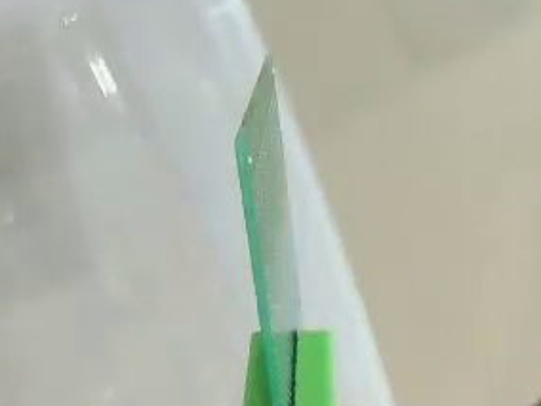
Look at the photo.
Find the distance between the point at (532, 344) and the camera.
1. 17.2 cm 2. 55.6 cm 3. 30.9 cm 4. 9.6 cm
2
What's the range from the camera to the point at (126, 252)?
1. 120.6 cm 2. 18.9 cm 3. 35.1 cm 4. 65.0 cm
3
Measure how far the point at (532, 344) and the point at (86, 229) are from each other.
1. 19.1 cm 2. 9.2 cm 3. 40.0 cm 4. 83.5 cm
3
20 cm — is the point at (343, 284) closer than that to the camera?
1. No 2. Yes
1
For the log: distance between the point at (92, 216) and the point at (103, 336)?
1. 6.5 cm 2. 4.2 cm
1
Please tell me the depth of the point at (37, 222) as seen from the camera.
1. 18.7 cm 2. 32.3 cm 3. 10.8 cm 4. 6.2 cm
2
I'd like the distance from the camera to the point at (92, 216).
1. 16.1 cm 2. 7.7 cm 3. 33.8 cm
3
